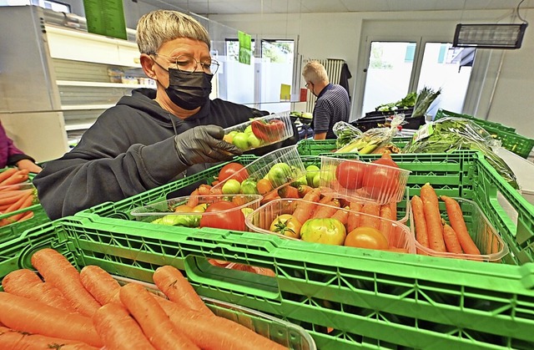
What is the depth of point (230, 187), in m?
0.908
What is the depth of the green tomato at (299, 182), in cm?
101.5
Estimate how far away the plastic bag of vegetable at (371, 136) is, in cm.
143.0
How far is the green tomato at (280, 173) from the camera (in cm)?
95.4
